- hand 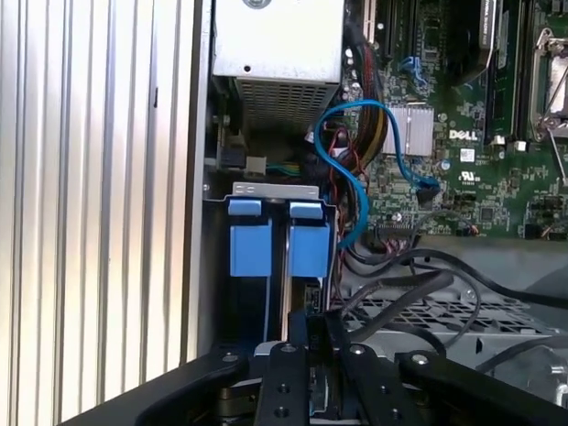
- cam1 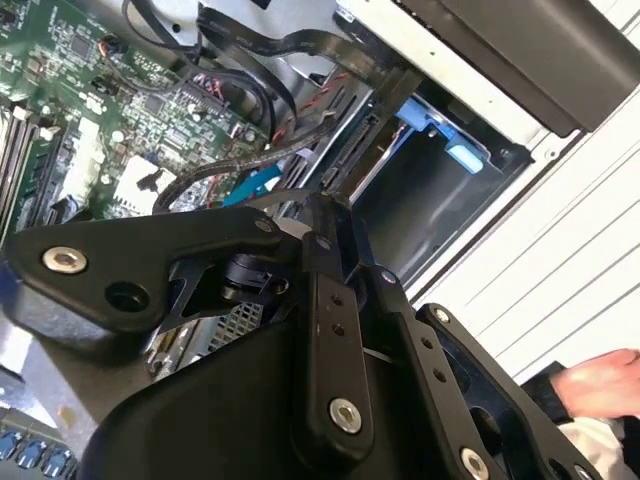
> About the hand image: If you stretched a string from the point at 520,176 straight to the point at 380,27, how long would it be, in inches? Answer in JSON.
{"estimate_in": 7.4}
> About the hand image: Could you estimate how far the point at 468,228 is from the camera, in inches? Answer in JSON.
{"estimate_in": 12.8}
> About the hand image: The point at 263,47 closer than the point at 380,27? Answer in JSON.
{"estimate": true}
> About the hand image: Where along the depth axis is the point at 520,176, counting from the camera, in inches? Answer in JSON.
{"estimate_in": 13.2}
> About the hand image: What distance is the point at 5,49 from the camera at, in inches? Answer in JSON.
{"estimate_in": 12.5}
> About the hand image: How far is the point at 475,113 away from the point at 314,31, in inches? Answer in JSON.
{"estimate_in": 8.7}
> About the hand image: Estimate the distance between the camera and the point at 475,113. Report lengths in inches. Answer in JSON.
{"estimate_in": 12.9}
